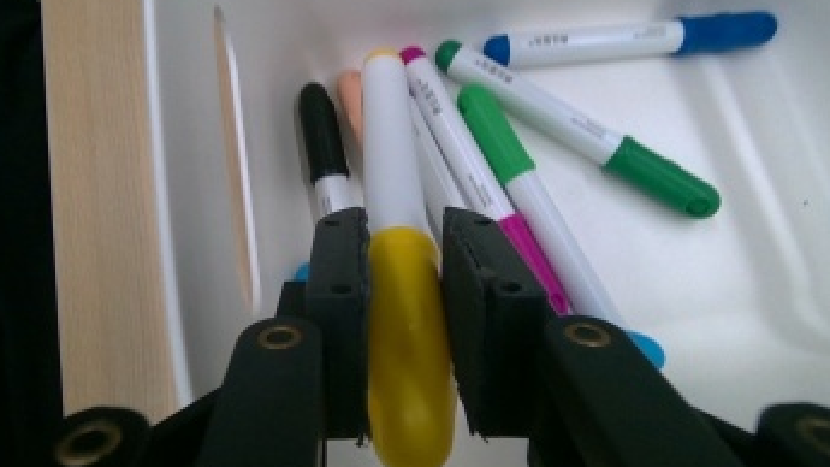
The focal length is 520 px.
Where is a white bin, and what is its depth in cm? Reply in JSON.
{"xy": [742, 285], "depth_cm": 22.3}
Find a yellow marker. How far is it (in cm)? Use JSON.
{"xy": [412, 395], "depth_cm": 8.7}
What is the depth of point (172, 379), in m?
0.217
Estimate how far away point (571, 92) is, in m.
0.243
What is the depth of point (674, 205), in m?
0.225
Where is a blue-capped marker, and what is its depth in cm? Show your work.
Pixel: (720, 32)
Opposite edges: (487, 54), (774, 27)
Span in pixels = sqrt((774 - 487)^2 + (54 - 27)^2) = 288 px
Actual span: about 12.8 cm
Depth = focal length * actual span / span in pixels = 520 * 12.8 / 288 = 23.1 cm
